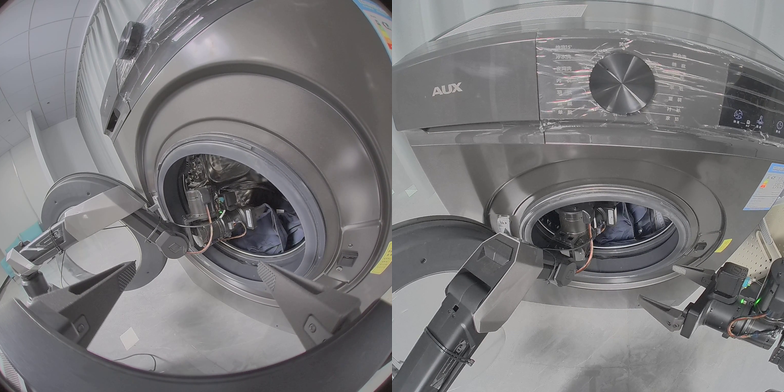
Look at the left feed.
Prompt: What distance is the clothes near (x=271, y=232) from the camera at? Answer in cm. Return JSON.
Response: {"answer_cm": 36.8}

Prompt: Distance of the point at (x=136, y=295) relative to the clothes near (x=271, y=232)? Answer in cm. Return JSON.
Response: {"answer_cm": 79.6}

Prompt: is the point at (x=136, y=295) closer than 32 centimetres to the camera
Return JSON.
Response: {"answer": false}

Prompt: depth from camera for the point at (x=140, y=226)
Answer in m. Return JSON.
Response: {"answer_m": 0.232}

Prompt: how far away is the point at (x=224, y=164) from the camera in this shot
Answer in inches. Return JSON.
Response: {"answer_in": 20.0}

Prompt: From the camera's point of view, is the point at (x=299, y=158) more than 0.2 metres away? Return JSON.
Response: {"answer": false}

